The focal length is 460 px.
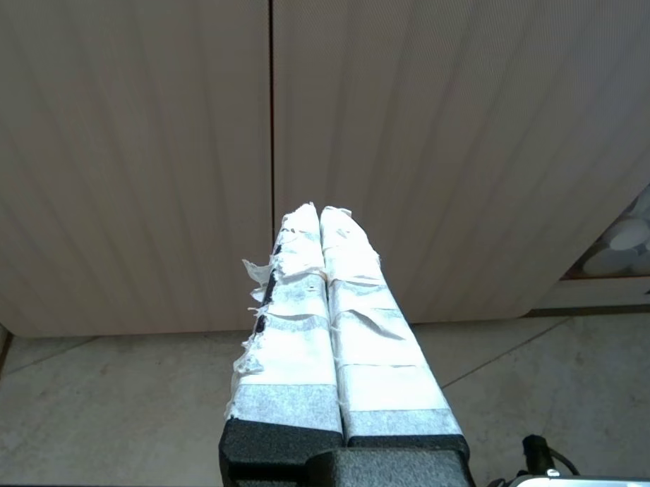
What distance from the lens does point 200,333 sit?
2.514ft

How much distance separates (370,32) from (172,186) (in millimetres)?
233

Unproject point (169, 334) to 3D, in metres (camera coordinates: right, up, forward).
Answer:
(-0.267, -0.156, 0.756)

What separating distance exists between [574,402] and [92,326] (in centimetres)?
76.7

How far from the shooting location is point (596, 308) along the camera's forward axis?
85.7 cm

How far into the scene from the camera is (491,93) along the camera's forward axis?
402mm

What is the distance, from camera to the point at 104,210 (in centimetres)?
46.0

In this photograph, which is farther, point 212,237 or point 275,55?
point 212,237

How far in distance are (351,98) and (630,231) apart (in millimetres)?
548

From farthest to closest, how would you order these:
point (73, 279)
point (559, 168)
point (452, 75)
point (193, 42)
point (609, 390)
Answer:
point (609, 390), point (73, 279), point (559, 168), point (452, 75), point (193, 42)

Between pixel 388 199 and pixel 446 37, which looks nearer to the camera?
pixel 446 37

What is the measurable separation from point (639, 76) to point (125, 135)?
0.438 meters

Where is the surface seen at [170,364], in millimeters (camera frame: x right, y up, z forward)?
(-254, -198, 725)

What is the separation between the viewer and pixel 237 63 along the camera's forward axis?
0.346 meters

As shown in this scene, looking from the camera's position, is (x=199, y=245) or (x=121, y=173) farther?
(x=199, y=245)

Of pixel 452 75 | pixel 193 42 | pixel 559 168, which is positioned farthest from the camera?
pixel 559 168

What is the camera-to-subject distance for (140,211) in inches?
18.45

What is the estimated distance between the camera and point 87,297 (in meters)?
0.596

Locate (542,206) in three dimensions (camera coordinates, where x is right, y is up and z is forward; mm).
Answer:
(244, 41, 544)

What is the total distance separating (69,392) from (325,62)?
0.636 m

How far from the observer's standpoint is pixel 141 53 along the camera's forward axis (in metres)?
0.328

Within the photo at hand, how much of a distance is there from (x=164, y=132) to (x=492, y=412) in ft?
2.115

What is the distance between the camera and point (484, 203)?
52.7 centimetres
